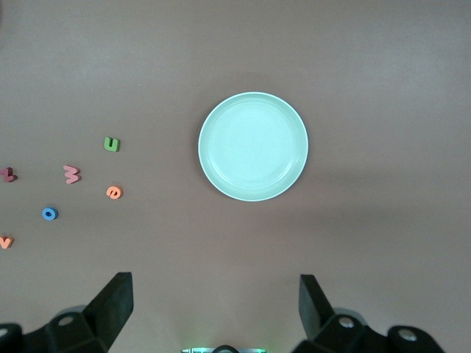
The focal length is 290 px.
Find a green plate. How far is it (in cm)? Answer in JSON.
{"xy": [254, 145], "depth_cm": 53.4}
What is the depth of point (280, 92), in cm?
51.5
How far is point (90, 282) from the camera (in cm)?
60.4
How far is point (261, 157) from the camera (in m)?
0.540
